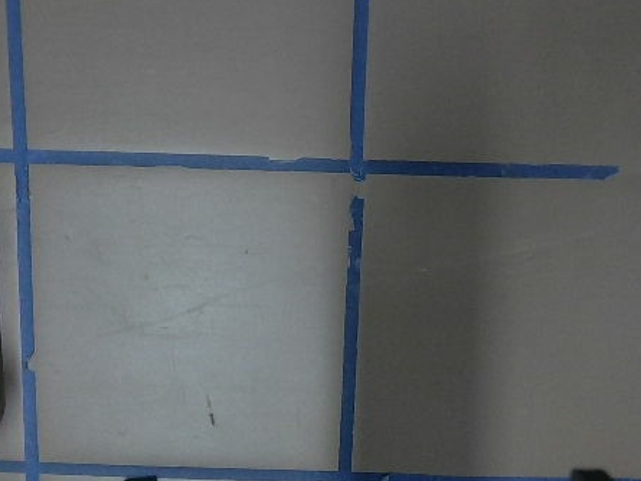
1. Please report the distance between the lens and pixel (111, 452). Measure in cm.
51.2 cm.
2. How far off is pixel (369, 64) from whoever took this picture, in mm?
Its depth is about 465 mm.
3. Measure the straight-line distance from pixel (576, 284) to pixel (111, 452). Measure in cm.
Around 37.4 cm, point to point.
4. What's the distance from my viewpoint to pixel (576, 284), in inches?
Roughly 19.4 in.
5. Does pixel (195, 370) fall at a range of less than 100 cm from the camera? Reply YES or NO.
YES
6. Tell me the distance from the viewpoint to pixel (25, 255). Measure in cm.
Depth: 48.6 cm.
